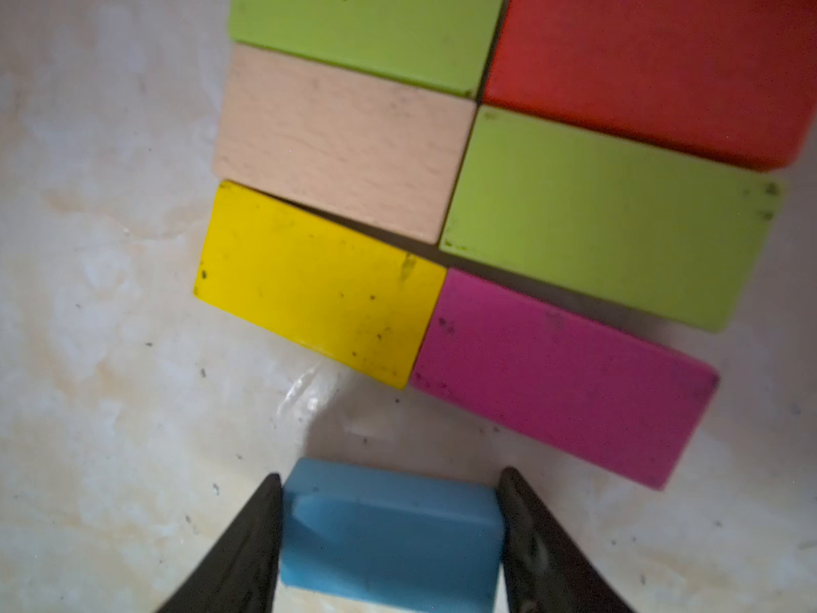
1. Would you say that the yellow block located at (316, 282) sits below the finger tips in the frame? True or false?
False.
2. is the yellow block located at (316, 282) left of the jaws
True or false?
True.
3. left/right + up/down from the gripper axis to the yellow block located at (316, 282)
It's 1.6 cm to the left and 5.4 cm up.
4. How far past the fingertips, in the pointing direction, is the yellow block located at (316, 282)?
About 1.5 cm along the axis.
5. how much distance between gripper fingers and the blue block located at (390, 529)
That's about 0.9 cm.
